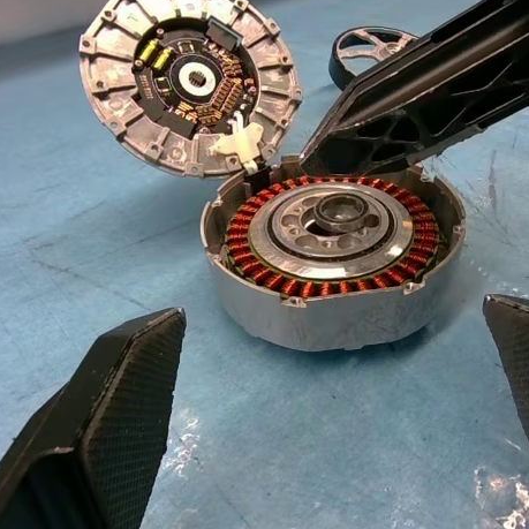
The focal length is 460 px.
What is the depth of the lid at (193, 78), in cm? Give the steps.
True span ≈ 8.8 cm
Edges: (100, 12), (281, 142)
Span in the image = √((281 - 100)² + (142 - 12)²) = 223 px
Distance from the camera = focal length · true span / span in the image = 460 · 8.8 / 223 = 18.2 cm
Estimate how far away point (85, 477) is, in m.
0.062
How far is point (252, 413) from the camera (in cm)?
14.1
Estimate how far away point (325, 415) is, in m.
0.138
